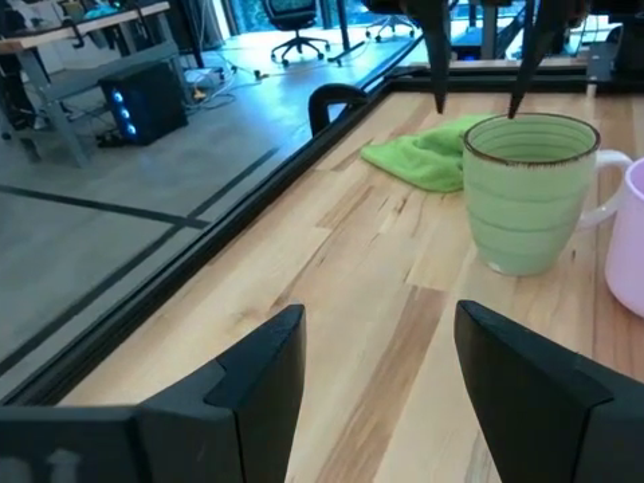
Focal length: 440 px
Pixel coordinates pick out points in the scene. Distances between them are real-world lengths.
Q: How far is pixel [605, 62] away from pixel [0, 130]?
A: 5.1 m
Q: Estimate the camera's range to pixel [605, 62].
A: 0.6 m
Q: Which is the more faraway one, pixel [57, 144] or pixel [24, 384]?
A: pixel [57, 144]
Q: How far is pixel [282, 83] from me, looking through this camera?
A: 4.1 m
Q: Now find how far pixel [32, 376] is from pixel [158, 95].
A: 3.4 m
Q: Estimate the distance from the camera to pixel [0, 130].
A: 4.2 m
